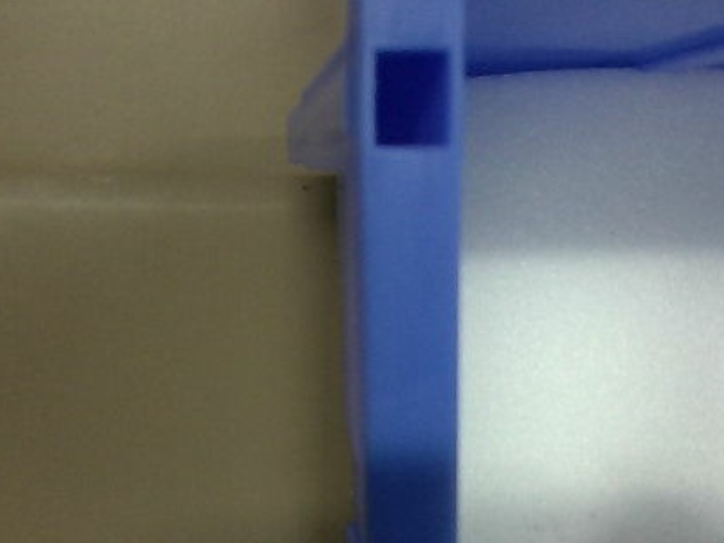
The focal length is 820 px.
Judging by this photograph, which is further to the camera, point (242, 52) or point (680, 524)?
point (242, 52)

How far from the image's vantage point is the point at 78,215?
0.827ft

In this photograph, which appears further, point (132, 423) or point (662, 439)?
point (132, 423)

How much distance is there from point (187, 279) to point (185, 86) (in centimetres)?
5.9

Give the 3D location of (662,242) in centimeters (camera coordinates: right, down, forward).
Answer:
(7.6, -0.7, 20.9)

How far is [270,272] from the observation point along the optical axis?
0.859ft

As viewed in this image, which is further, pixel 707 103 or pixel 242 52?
pixel 242 52

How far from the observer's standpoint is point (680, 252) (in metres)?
0.210

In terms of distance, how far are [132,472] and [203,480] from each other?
0.90 inches

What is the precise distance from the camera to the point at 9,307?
0.824 feet

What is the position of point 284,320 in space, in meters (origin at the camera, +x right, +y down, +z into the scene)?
(-0.025, 0.016, 0.264)

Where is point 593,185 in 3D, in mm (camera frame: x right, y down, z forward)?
(58, -21, 207)

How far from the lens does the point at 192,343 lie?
260 mm

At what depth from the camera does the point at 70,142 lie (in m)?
0.250

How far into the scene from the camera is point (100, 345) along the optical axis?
0.840ft

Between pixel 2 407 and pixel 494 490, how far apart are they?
15.4 centimetres

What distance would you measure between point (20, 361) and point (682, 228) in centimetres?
19.6

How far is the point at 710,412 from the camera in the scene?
0.215 meters

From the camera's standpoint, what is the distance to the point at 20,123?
0.812ft

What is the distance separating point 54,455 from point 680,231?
0.647 ft
